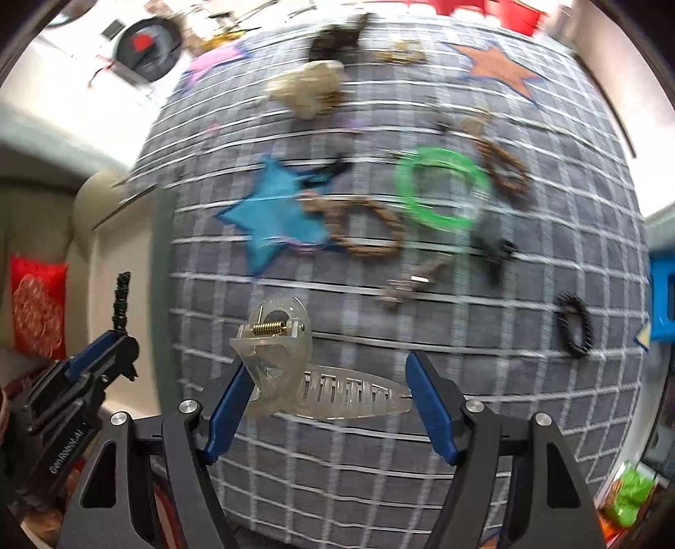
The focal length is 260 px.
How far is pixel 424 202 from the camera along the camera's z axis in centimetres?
19.8

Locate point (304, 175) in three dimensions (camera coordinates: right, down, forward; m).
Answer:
(-0.025, -0.105, 0.227)

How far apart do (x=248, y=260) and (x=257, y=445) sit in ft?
0.588

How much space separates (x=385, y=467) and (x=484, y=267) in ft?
0.612

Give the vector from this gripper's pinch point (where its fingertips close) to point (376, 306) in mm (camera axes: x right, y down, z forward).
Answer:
(35, -23, 70)

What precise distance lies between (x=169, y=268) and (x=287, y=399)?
0.221 meters

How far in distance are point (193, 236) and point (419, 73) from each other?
319 mm

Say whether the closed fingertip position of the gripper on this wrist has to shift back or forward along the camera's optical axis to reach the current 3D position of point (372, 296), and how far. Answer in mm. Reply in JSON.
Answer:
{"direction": "forward", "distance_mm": 72}

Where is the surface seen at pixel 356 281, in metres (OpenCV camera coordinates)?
(0.021, -0.006, 0.205)

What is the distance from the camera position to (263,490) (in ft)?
0.678

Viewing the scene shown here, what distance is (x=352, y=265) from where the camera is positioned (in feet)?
0.680

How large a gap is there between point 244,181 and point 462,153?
0.216 meters

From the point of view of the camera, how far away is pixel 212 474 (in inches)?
8.79

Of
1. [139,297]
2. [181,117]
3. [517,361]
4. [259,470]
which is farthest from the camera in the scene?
[181,117]

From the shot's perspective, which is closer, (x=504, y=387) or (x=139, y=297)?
(x=504, y=387)

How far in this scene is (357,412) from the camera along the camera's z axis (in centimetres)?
12.1

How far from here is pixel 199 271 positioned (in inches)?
9.69

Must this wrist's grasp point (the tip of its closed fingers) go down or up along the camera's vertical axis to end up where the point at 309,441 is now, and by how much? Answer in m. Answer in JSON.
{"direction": "down", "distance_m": 0.098}

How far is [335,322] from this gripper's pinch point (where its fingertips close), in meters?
0.077

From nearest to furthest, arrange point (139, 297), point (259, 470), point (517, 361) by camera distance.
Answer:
point (517, 361)
point (259, 470)
point (139, 297)

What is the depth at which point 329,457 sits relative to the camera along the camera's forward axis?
0.195m

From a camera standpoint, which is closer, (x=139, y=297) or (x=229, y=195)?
(x=229, y=195)

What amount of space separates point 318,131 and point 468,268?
0.631ft

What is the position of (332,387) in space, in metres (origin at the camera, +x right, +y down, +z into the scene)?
(0.001, 0.050, 0.123)

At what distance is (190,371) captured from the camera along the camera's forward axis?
0.784ft

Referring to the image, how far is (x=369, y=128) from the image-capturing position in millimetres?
216

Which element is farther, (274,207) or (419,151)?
(274,207)
